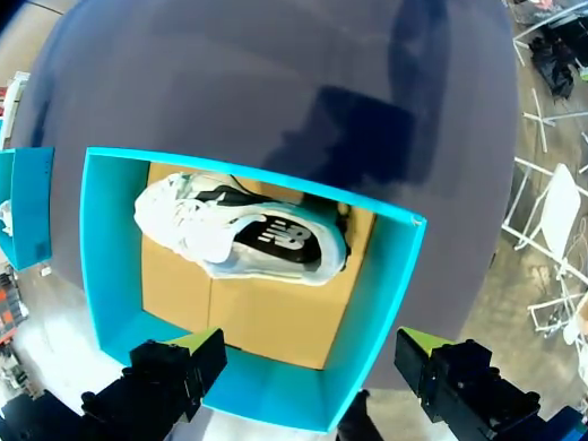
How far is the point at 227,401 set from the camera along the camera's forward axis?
243mm

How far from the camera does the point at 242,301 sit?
34.7 cm

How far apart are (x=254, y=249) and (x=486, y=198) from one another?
36.6cm

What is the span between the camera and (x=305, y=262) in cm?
28.1

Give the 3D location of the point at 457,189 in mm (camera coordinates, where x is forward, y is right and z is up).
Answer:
(299, 245, 53)

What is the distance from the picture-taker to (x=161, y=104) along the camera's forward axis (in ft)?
1.057

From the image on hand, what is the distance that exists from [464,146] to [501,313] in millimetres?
1557

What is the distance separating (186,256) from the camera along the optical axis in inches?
9.52

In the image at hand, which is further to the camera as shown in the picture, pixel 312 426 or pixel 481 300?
pixel 481 300

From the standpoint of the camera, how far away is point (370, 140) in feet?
0.997

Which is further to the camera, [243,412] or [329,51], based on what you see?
[329,51]

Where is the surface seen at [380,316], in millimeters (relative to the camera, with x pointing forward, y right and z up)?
(206, 83, -91)

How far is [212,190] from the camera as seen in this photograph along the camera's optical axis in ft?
0.899

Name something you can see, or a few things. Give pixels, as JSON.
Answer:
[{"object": "shoe", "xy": [247, 230]}]

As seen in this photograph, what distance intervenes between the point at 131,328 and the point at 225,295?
0.195 m

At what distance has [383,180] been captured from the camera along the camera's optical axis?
1.015 ft

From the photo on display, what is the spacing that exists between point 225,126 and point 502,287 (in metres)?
1.682

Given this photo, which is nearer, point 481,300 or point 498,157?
point 498,157
